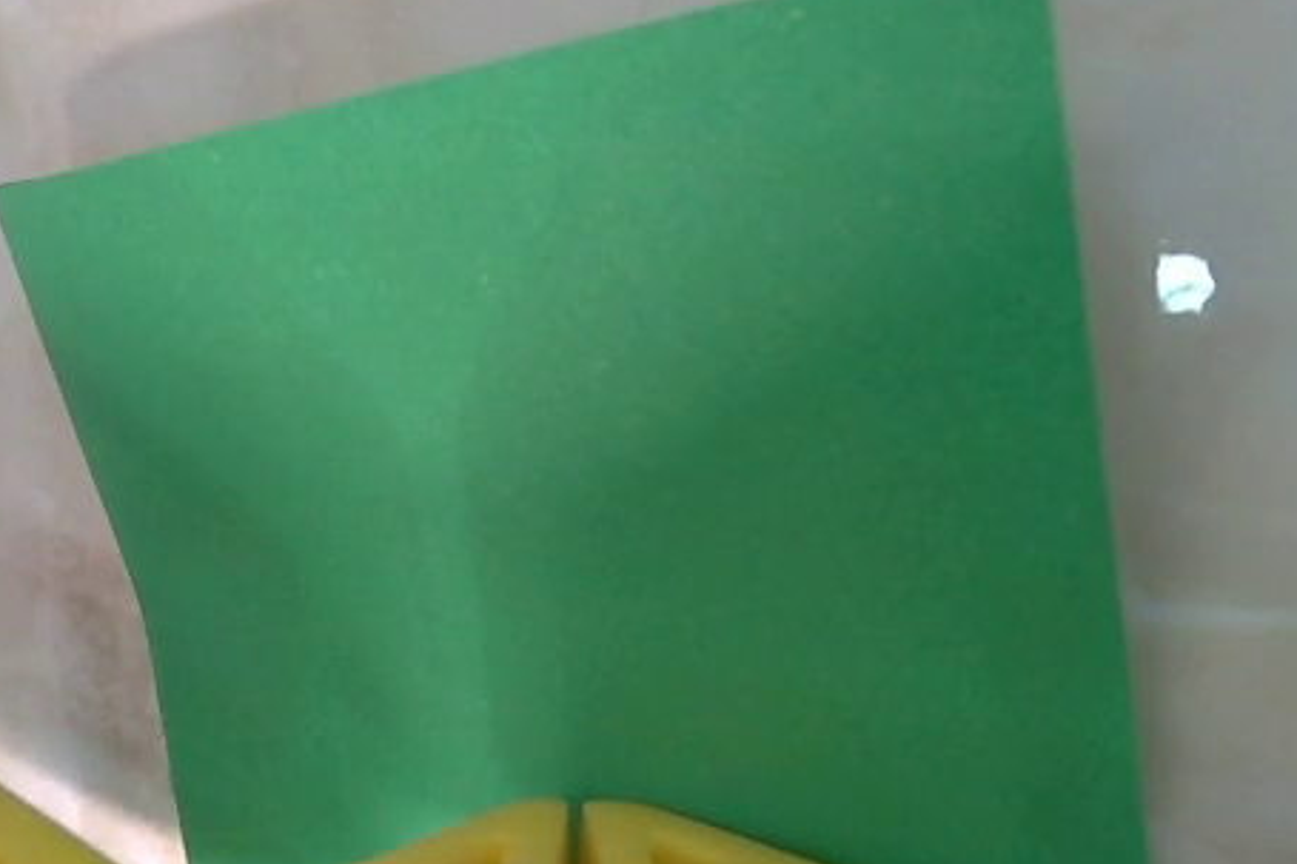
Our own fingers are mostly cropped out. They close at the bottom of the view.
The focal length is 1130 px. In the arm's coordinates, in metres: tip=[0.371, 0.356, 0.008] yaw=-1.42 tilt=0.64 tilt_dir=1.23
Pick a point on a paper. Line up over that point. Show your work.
Paper: pixel (523, 474)
Where the gripper would land: (587, 852)
Offset right in the picture ≈ -0.003 m
Offset up in the picture ≈ 0.033 m
Picture right, in the arm's axes = (cos(yaw), sin(yaw)) = (cos(-1.42), sin(-1.42)) = (0.150, -0.989)
Picture up, in the arm's axes = (-sin(yaw), cos(yaw)) = (0.989, 0.150)
Move = offset right × picture right + offset up × picture up = -0.003 × (0.150, -0.989) + 0.033 × (0.989, 0.150) = (0.032, 0.008) m
New position = tip + move = (0.371, 0.356) + (0.032, 0.008) = (0.403, 0.364) m
Distance to move = √(0.032² + 0.008²) = 0.033 m
Lined up before moving (within 0.02 m)? 0.033 ≥ 0.02, so no
